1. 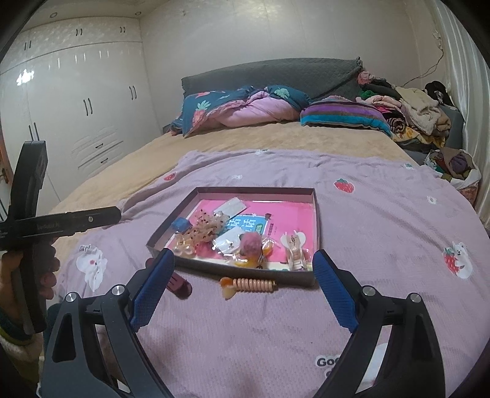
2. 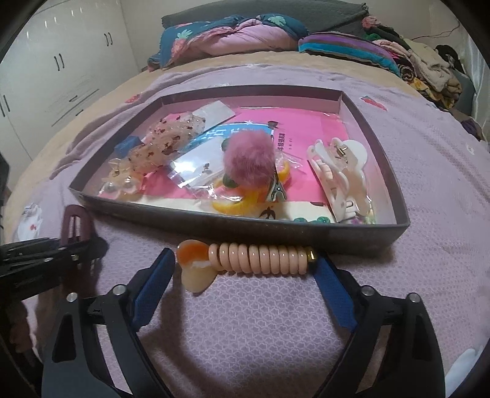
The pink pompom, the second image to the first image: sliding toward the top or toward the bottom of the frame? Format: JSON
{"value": "toward the bottom"}
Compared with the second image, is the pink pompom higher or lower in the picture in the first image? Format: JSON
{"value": "lower"}
